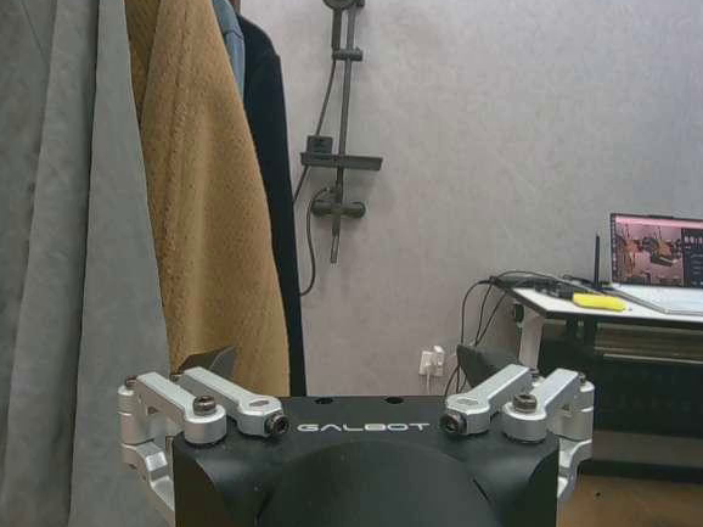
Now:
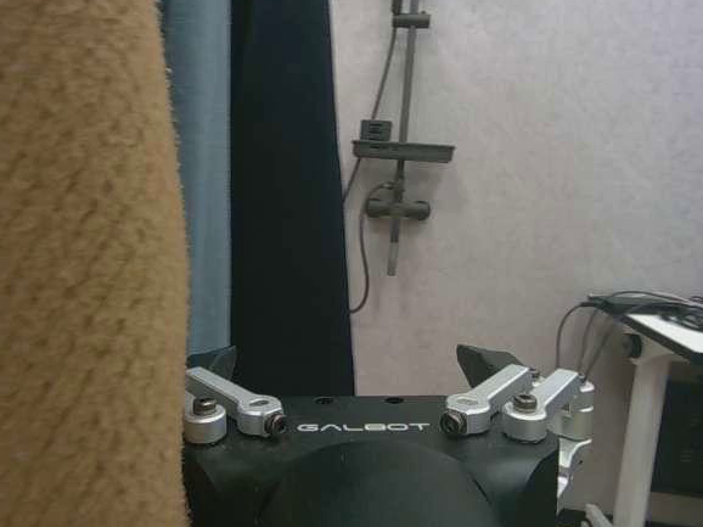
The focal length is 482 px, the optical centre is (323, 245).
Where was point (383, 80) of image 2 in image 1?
[325, 102]
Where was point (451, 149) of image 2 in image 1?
[381, 159]
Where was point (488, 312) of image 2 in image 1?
[412, 292]
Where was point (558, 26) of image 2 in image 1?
[464, 62]
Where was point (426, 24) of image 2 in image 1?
[359, 58]
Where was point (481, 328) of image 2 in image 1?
[407, 305]
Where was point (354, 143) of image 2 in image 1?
[302, 154]
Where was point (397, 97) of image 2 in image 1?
[336, 117]
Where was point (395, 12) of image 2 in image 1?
[335, 48]
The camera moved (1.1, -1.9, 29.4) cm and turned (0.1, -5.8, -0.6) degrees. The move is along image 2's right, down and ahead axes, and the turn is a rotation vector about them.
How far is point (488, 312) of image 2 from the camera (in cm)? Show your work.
Same point in image 1: (412, 292)
Lens distortion: small
With the camera's turn undone = (412, 292) rotated by (-0.1, 5.8, 0.6) degrees = (463, 295)
Shift in x = 463 − 488 = -25 px
Pixels from centre = 463 − 323 = 140 px
Depth = (focal length × move right − pixels from centre × move ahead) / shift = (482 × 1.1 − 140 × 29.4) / (-25) = (530.2 − 4116) / (-25) = -3585.8 / (-25) = 143.4 cm
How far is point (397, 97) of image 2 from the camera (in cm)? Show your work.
Same point in image 1: (336, 117)
Lens distortion: small
With the camera's turn undone = (336, 117) rotated by (-0.1, 5.8, 0.6) degrees = (386, 117)
Shift in y = 117 − 97 = 20 px
Pixels from centre = 117 − 245 = -128 px
Depth = (focal length × move down − pixels from centre × move ahead) / shift = (482 × (-1.9) − (-128) × 29.4) / 20 = (-915.8 − (-3763.2)) / 20 = 2847.4 / 20 = 142.4 cm
